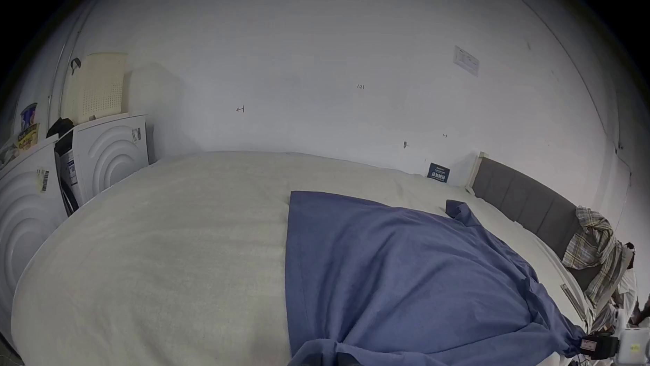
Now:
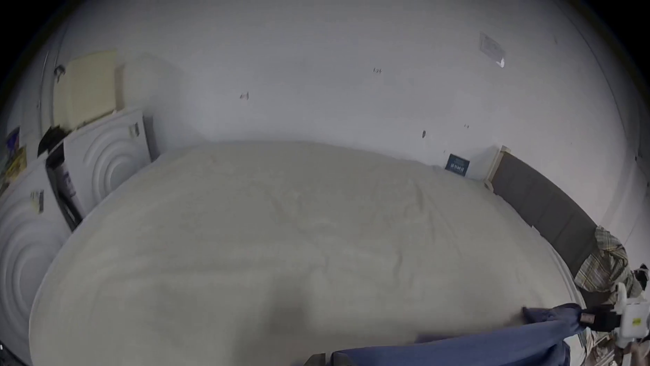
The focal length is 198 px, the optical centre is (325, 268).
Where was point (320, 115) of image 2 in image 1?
[309, 128]
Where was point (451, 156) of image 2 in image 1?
[432, 165]
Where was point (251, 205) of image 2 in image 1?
[245, 188]
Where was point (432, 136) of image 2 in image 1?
[412, 146]
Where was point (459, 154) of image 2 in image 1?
[439, 163]
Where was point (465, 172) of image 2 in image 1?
[446, 180]
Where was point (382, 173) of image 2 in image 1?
[366, 174]
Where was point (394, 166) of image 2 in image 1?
[377, 171]
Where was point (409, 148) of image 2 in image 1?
[391, 159]
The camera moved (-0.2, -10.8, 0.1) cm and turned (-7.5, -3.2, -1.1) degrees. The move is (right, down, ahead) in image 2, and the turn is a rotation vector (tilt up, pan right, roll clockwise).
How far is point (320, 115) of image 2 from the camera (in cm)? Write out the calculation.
Match in image 1: (309, 128)
Lens distortion: too large to triangulate
Estimated depth ~ 81.2 cm
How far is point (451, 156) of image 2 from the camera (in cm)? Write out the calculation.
Match in image 1: (432, 165)
Lens distortion: too large to triangulate
Estimated depth ~ 93.8 cm
